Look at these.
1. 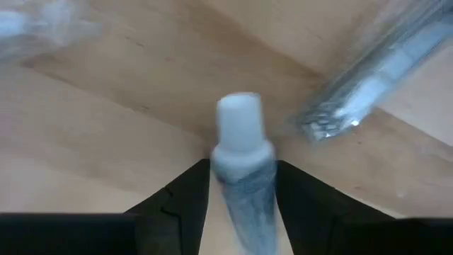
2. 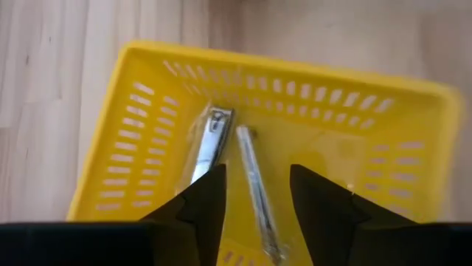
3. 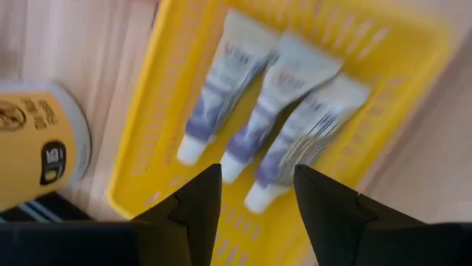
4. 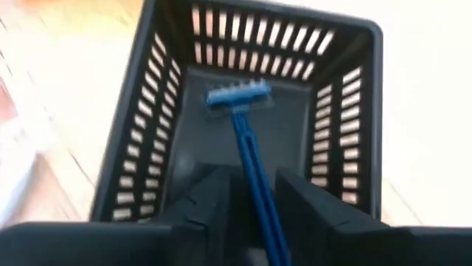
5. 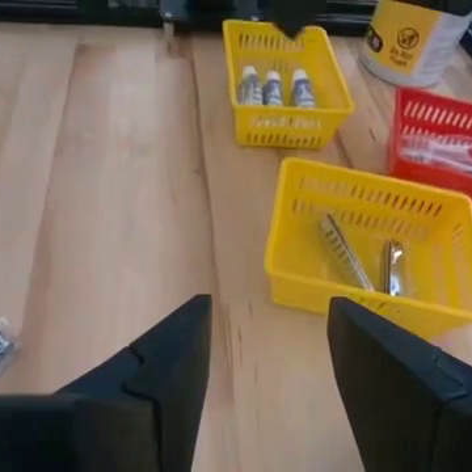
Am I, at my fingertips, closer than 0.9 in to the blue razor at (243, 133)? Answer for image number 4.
no
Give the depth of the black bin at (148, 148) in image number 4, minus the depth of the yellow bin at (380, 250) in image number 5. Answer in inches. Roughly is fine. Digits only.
-9
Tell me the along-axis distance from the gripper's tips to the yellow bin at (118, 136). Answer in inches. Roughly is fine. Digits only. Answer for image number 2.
1
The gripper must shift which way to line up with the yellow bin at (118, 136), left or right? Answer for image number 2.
left
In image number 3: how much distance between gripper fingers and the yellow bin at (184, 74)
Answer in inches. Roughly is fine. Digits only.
3
